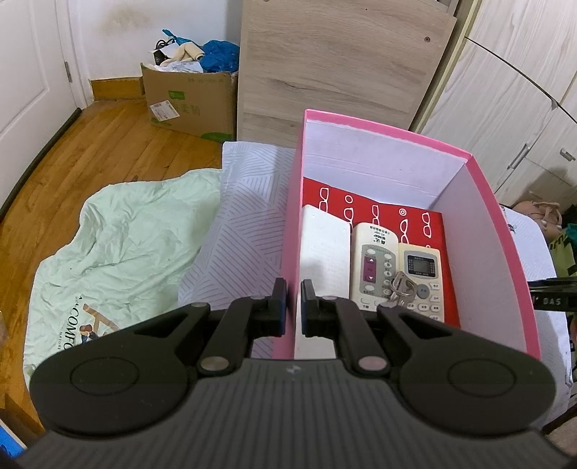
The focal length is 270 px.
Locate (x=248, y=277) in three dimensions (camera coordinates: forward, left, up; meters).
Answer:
(0.250, 0.040, -0.052)

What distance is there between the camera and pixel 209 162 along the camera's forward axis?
816 mm

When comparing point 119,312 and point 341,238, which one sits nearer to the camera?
point 341,238

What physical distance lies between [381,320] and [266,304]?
43 mm

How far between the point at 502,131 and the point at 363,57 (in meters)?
0.435

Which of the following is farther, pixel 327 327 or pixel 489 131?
pixel 489 131

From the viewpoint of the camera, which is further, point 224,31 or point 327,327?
point 224,31

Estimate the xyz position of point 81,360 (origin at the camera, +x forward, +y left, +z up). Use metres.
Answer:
(0.049, 0.057, -0.037)

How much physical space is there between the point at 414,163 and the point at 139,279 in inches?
23.08

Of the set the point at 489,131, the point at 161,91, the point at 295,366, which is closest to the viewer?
the point at 295,366

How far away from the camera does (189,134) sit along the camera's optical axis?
0.873 metres

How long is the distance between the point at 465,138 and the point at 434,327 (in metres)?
0.714

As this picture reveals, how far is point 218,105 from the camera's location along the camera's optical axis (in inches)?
28.54

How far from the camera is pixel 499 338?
0.173 metres

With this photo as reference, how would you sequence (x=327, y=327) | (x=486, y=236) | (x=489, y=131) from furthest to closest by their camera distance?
(x=489, y=131)
(x=486, y=236)
(x=327, y=327)

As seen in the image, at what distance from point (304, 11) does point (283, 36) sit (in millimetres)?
76

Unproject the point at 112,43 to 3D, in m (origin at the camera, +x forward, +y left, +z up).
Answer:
(0.774, 0.781, 0.784)

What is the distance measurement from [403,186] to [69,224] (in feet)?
2.813

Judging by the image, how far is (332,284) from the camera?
21.4cm

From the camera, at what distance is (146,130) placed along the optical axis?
876 mm

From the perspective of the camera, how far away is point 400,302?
0.756ft

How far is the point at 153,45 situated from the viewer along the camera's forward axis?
2.654 feet

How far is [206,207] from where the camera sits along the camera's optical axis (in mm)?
695
